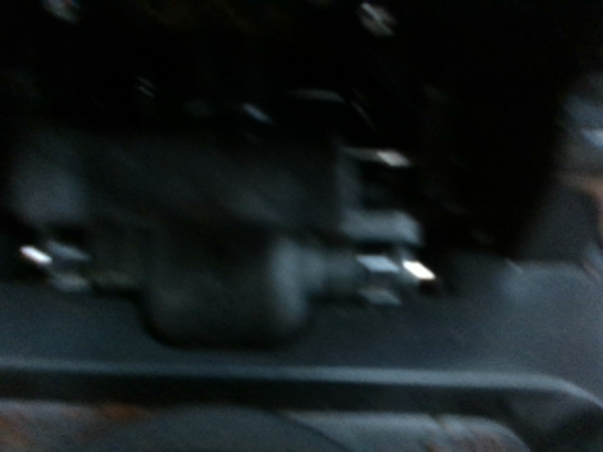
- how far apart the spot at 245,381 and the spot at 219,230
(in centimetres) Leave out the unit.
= 2.0
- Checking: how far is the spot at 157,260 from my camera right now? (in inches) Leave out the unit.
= 3.0
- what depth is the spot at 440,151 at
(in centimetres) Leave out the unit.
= 9.3
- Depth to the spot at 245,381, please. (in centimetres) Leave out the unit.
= 7.6
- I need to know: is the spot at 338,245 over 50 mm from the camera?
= Yes.
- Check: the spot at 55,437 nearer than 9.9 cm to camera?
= Yes.
